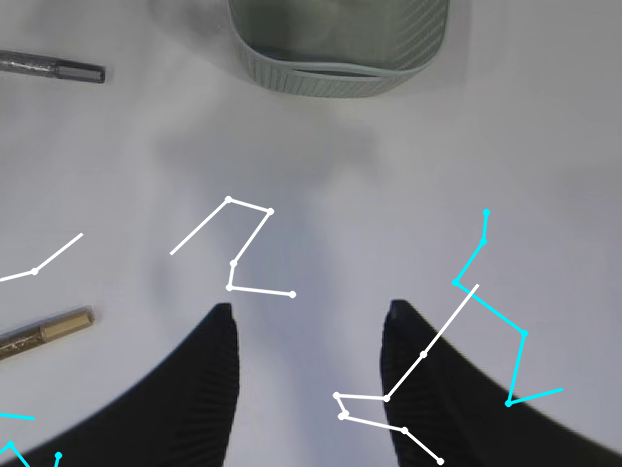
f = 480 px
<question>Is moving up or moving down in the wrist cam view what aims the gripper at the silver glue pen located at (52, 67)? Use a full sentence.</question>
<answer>In image space, the end effector points at the silver glue pen located at (52, 67) after moving up.</answer>
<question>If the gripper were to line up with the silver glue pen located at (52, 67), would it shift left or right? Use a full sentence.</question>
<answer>Relative to my fingers, the silver glue pen located at (52, 67) is on my left.</answer>
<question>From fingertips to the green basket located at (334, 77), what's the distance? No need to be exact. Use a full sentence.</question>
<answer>Measured at the fingertips, my distance to the green basket located at (334, 77) is 235 millimeters.</answer>
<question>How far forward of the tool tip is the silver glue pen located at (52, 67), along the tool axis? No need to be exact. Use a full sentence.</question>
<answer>Moving straight along its axis, the tool tip reaches the level of the silver glue pen located at (52, 67) after 281 millimeters.</answer>
